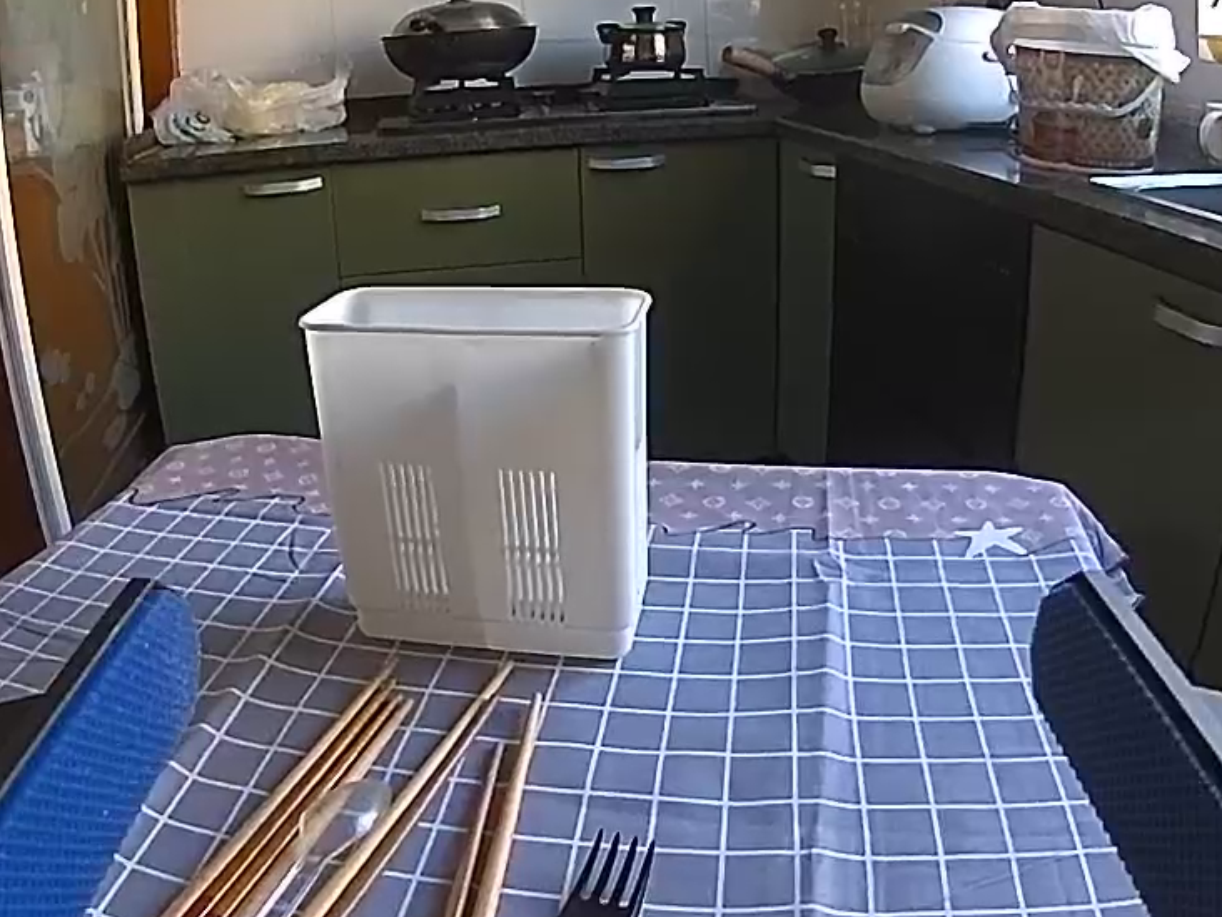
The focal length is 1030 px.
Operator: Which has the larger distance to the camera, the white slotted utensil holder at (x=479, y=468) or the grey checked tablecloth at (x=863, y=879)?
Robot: The white slotted utensil holder
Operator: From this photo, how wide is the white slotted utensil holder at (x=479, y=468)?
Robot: 0.144 m
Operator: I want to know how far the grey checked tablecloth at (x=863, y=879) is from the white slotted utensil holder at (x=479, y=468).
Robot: 0.224 m
